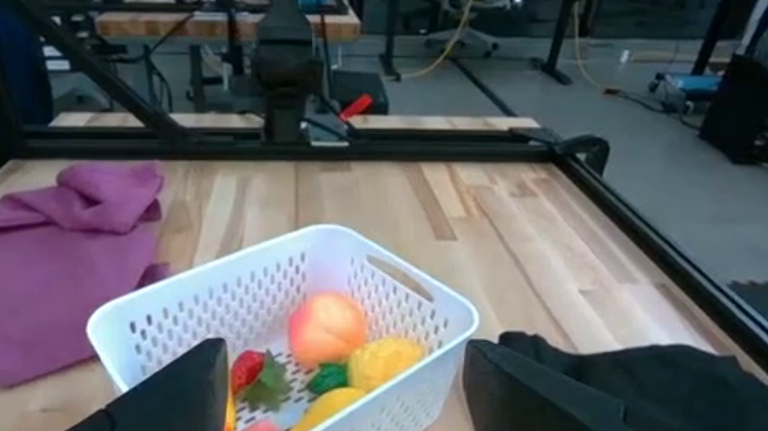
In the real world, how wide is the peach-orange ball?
I'd say 2.2 in.

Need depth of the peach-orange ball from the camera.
I'd estimate 14.4 in.

